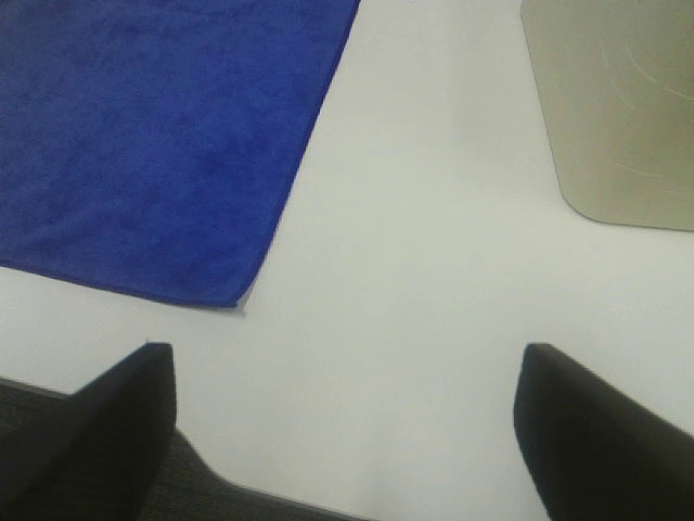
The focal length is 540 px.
Operator: Point (99, 104) — depth?
Robot: 423 millimeters
Operator: depth of point (208, 94)
Robot: 435 millimeters
Operator: What's the straight distance from point (479, 394) over to point (497, 392)?
Robot: 10 millimeters
